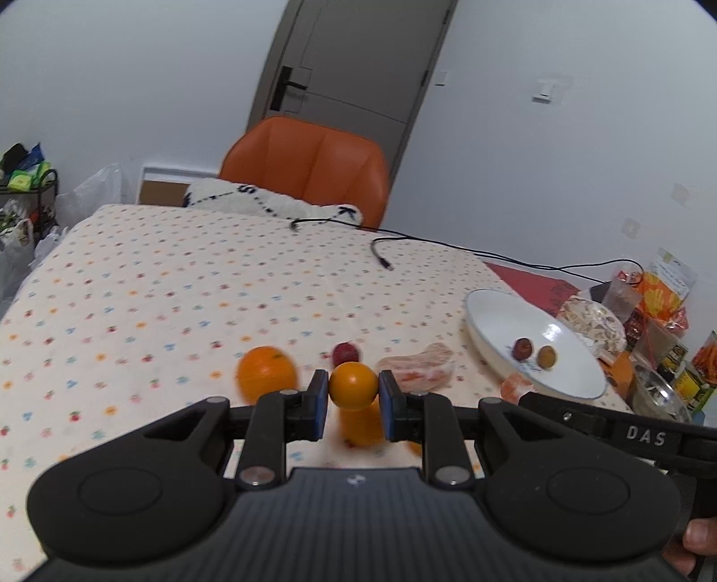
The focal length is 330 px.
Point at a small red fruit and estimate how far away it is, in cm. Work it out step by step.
Location: (345, 353)
Edges: (331, 357), (358, 349)
Span in pixels = sqrt((358 - 331)^2 + (357 - 349)^2) = 28 px
Actual span ≈ 2.3 cm
Distance = focal length * actual span / span in pixels = 330 * 2.3 / 28 = 27.1 cm
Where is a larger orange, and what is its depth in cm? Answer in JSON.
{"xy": [267, 373], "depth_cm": 19.4}
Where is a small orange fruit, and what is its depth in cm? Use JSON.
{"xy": [353, 386], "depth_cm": 14.5}
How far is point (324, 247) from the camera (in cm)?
47.5
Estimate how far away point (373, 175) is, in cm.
88.3
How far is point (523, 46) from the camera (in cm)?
98.8
